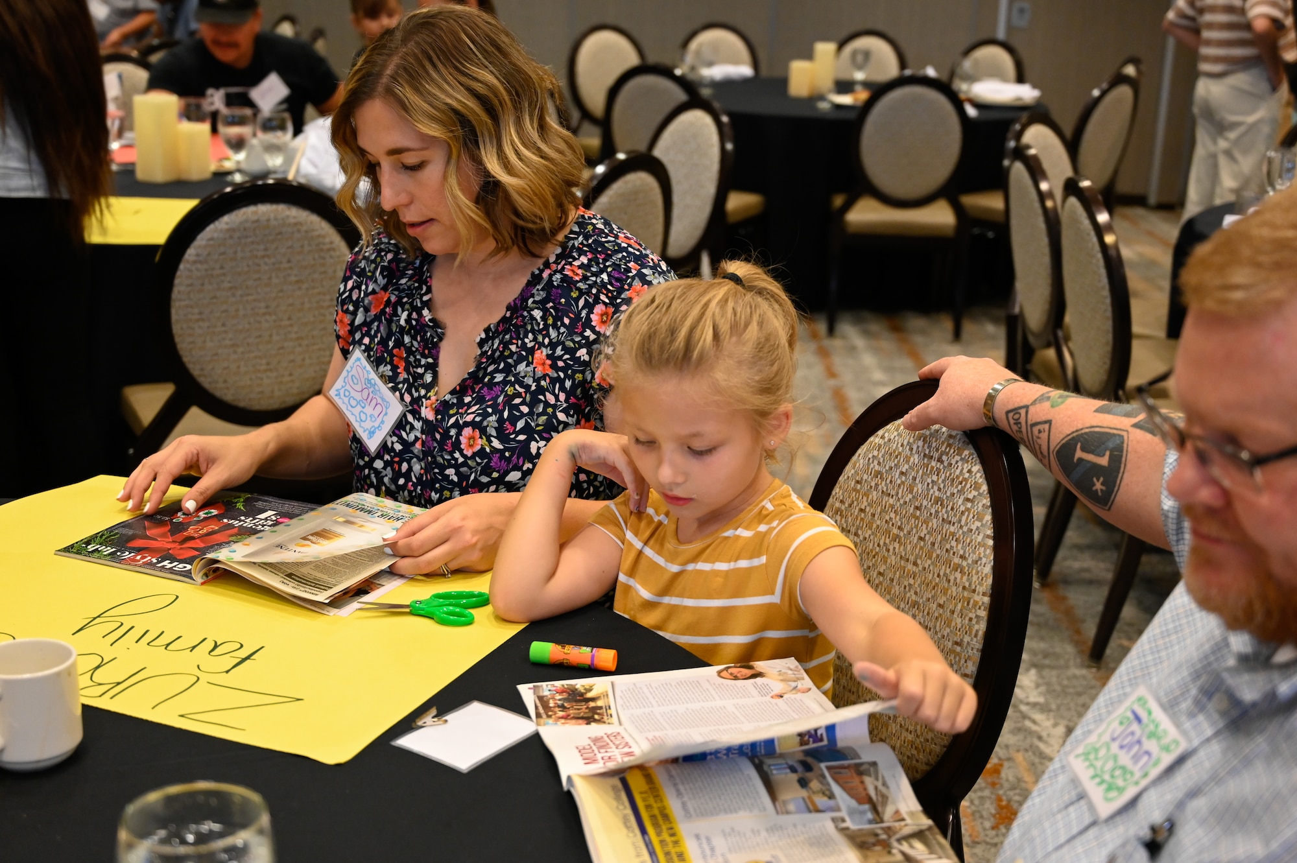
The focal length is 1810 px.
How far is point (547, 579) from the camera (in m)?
1.535
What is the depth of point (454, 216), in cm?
183.1
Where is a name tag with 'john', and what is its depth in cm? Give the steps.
Location: (1126, 753)
Edges: (1089, 801), (1162, 710)
Size in pixels = sqrt((1162 - 1089)^2 + (801 - 710)^2) = 117 px
Real size: about 8.0 cm
Distance = focal length * real size / size in pixels = 1810 * 8.0 / 117 = 123.8 cm
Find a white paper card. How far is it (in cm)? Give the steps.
Location: (468, 735)
Edges: (393, 745), (534, 723)
Size in pixels = sqrt((534 - 393)^2 + (745 - 723)^2) = 143 px
Real size: about 10.4 cm
Distance = focal length * real size / size in pixels = 1810 * 10.4 / 143 = 131.6 cm
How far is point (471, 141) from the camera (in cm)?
183.5
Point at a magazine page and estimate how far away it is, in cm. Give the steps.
Location: (184, 535)
Edges: (57, 554), (314, 507)
Size in pixels = sqrt((314 - 57)^2 + (554 - 507)^2) = 261 px
Real size: about 24.1 cm
Distance = focal length * real size / size in pixels = 1810 * 24.1 / 261 = 167.1 cm
